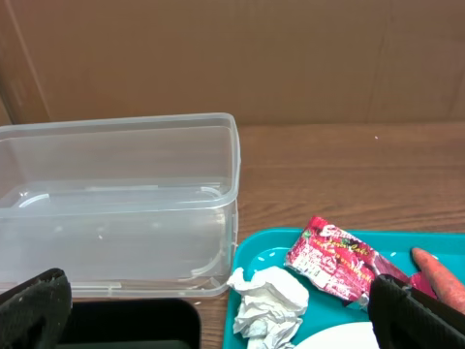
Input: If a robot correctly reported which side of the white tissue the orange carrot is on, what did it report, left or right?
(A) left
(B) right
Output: (B)
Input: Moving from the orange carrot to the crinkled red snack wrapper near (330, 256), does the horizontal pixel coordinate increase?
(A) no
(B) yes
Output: (A)
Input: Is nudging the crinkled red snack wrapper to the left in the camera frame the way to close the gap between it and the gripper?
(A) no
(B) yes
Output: (B)
